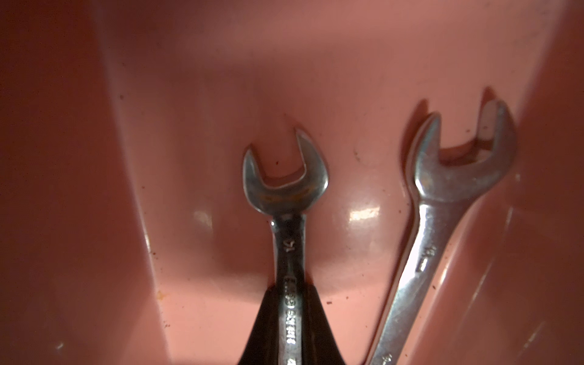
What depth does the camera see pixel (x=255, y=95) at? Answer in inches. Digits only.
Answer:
2.6
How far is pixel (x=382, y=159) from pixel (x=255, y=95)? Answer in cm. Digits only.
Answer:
4.8
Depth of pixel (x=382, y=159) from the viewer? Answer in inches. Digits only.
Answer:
2.8
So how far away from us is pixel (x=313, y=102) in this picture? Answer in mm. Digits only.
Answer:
66
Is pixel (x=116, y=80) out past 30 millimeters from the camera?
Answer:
Yep
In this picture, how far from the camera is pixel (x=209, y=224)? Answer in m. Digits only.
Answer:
0.082
